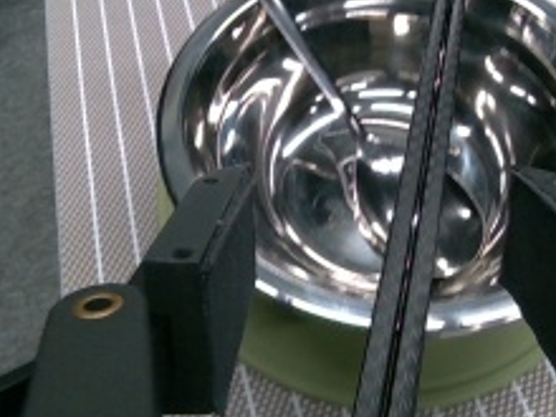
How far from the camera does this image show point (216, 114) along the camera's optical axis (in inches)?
6.89

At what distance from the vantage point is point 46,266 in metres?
0.95

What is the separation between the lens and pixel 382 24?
0.641 feet

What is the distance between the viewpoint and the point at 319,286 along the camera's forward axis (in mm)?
130

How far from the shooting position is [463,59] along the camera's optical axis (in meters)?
0.19

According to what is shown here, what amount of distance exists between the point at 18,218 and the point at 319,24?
93.9 cm

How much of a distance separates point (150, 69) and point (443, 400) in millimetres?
176

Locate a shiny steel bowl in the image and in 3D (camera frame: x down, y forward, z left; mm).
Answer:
[504, 89], at (-42, 185, -80)

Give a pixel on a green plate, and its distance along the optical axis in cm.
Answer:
(456, 365), 15.7 cm

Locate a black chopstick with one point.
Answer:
(425, 188)

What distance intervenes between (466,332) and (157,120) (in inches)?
3.93

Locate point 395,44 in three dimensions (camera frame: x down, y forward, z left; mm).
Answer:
(-61, 198, -44)

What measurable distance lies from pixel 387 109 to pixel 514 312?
0.346 ft

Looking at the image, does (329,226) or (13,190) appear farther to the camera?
(13,190)

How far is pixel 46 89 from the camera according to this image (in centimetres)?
115.1

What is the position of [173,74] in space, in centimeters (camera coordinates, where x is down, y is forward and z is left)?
(-4.0, 16.7, 3.1)

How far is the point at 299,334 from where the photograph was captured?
16.8 centimetres

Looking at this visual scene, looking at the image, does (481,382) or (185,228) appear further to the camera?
(481,382)

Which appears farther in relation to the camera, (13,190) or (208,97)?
(13,190)

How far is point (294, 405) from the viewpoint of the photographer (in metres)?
0.17
